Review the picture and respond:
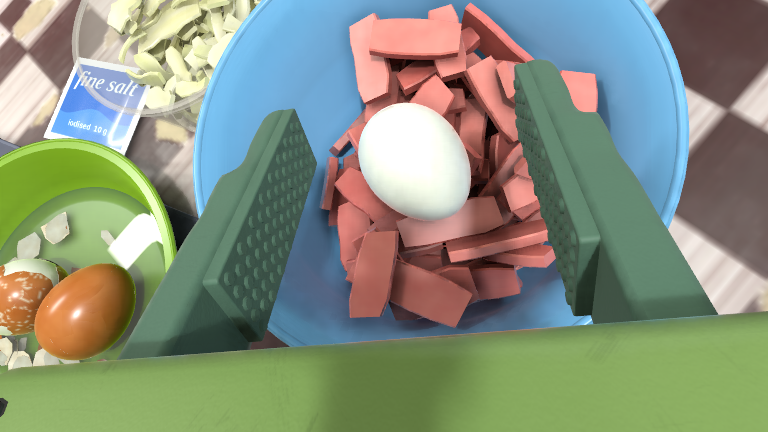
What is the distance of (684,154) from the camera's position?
0.144 metres

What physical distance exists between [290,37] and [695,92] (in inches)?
8.28

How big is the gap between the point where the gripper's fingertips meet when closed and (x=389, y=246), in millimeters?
59

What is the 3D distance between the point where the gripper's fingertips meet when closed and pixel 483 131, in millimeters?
72

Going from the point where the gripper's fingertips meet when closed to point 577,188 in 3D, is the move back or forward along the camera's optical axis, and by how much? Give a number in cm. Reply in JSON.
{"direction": "back", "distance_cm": 6.2}

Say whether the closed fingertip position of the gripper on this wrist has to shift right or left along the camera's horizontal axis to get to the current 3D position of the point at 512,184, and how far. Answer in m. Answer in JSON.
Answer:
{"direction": "right", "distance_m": 0.046}

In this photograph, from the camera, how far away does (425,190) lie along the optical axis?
163 millimetres

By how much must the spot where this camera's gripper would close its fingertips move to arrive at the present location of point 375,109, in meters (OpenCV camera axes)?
(-0.011, -0.017, 0.072)

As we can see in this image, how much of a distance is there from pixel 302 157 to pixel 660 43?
5.18 inches

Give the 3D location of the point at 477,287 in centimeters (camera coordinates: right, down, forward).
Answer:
(4.0, 3.1, 18.9)

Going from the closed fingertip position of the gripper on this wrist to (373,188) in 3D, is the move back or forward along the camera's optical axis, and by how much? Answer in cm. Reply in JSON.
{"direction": "forward", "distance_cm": 3.7}

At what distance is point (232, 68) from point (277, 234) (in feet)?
0.390

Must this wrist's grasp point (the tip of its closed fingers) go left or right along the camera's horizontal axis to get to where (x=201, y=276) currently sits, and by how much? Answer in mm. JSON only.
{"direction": "left", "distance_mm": 43}

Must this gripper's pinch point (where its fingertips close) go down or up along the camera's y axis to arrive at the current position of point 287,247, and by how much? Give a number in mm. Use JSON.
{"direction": "down", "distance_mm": 43}

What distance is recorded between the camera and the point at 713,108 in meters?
0.225

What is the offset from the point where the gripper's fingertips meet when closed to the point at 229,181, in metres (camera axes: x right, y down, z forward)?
(-0.046, 0.026, -0.031)

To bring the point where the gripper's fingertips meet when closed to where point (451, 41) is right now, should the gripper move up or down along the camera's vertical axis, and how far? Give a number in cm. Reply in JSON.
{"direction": "up", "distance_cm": 4.3}

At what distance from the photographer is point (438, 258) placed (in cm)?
20.5

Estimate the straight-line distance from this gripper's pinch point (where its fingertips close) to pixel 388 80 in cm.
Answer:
7.0

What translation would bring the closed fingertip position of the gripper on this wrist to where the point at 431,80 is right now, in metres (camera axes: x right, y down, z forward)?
(0.015, -0.027, 0.059)
